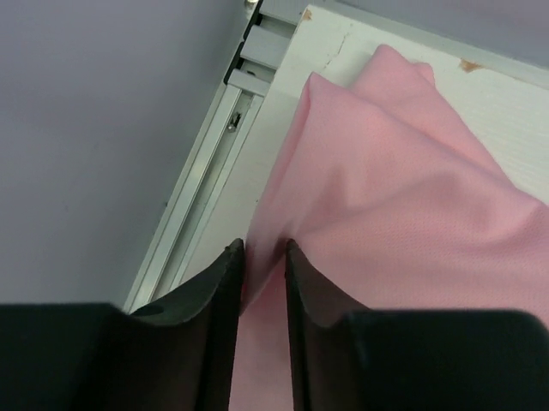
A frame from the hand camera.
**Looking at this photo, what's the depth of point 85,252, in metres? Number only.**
0.173

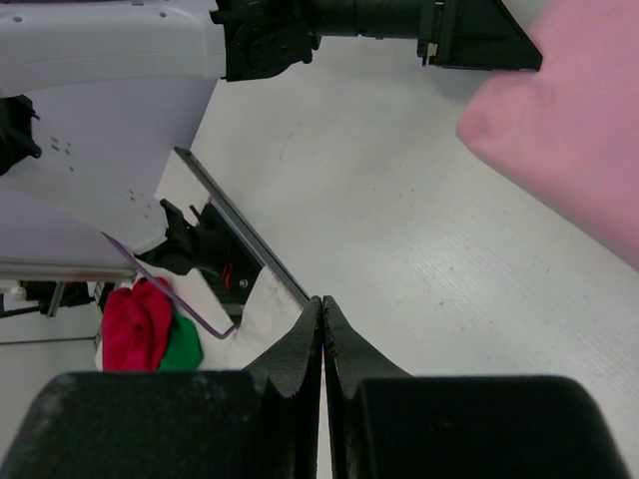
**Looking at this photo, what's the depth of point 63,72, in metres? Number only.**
0.296

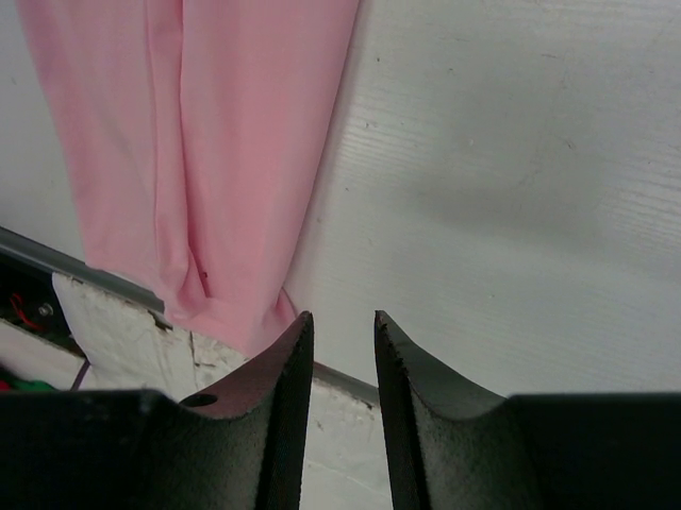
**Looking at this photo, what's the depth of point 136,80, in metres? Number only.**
0.254

